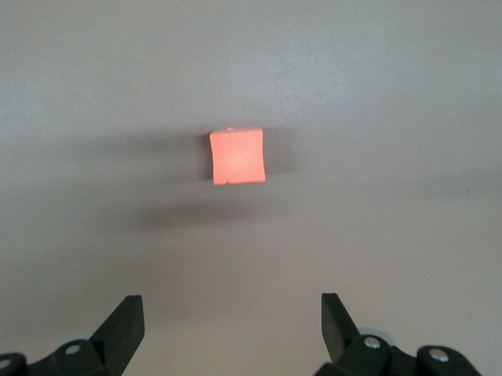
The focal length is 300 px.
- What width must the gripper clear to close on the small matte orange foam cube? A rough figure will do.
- 6 centimetres.
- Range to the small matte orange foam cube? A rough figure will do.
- 36 centimetres.
